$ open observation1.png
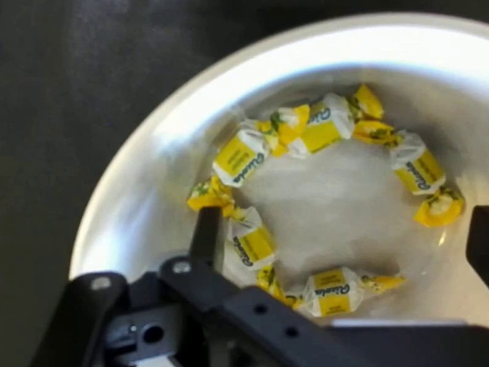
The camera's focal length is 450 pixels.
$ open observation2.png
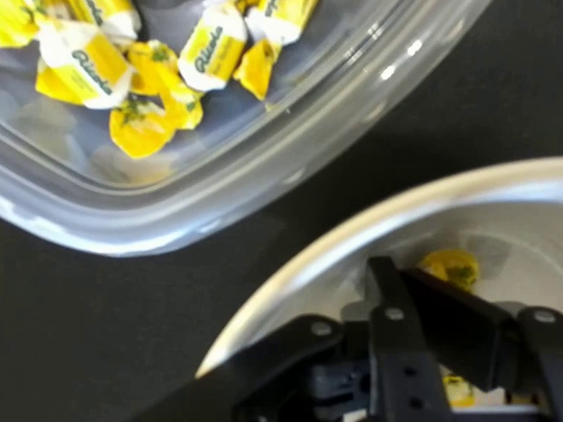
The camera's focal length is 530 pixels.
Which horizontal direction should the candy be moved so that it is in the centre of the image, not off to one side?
right
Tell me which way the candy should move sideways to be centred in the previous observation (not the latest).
left
